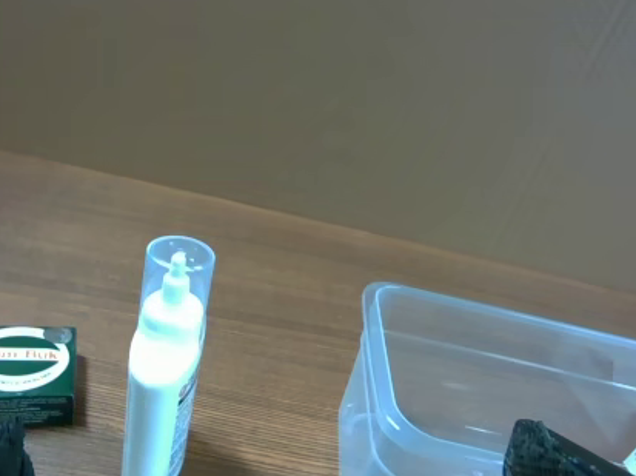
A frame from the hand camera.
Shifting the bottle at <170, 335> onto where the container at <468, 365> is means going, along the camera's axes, 173 mm right, 36 mm down and 117 mm forward.
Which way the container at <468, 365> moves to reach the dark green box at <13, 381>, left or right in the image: left.
